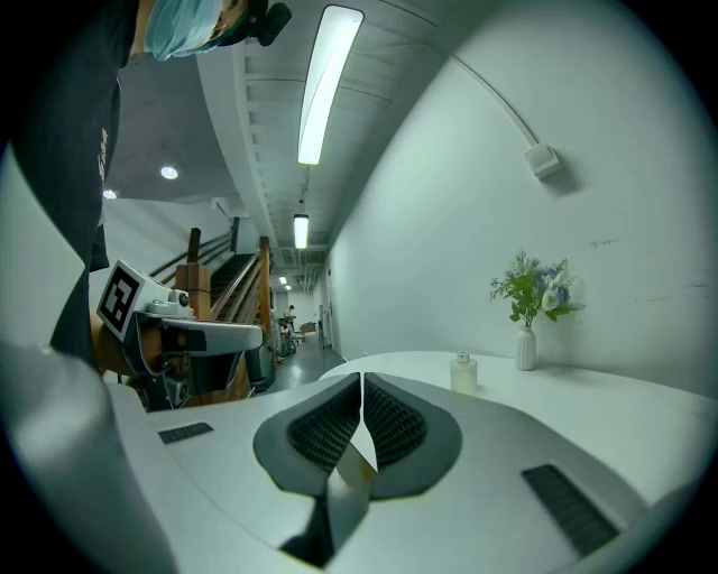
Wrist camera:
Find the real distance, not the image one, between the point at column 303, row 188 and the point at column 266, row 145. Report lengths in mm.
Around 829 mm

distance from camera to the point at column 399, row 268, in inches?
Around 45 in

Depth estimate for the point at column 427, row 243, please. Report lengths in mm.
Around 867 mm

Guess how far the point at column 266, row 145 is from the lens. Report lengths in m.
Around 1.32 m

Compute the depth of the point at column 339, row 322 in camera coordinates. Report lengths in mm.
Around 3085 mm

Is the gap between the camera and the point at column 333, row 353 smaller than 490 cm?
Yes

